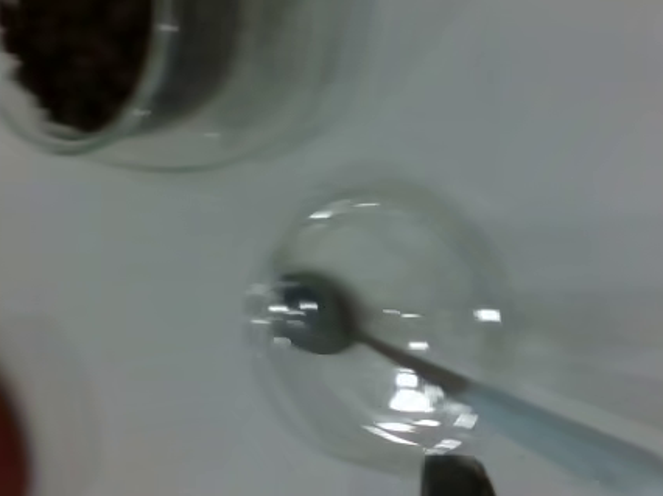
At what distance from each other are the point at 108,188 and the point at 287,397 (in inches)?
4.40

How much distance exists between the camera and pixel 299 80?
1.010ft

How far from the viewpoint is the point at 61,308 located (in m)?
0.39

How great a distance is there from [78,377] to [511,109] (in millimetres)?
220

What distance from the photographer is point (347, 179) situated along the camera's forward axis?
0.991 feet

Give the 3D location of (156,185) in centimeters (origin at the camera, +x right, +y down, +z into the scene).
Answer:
(-6.5, -2.3, 35.2)

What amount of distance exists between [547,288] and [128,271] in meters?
0.17

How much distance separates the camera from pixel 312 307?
308mm

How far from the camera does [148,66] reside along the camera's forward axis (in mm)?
244

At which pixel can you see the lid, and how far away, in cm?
[382,327], 30.0 cm

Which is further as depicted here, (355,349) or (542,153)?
(355,349)

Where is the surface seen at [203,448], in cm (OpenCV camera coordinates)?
(-4.8, 7.6, 35.4)

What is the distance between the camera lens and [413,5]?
28.2 centimetres

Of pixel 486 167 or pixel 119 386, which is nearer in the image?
pixel 486 167

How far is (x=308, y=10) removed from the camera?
0.987 feet

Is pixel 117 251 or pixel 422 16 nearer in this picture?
pixel 422 16

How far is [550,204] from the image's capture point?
10.39 inches

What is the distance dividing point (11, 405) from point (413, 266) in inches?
8.75
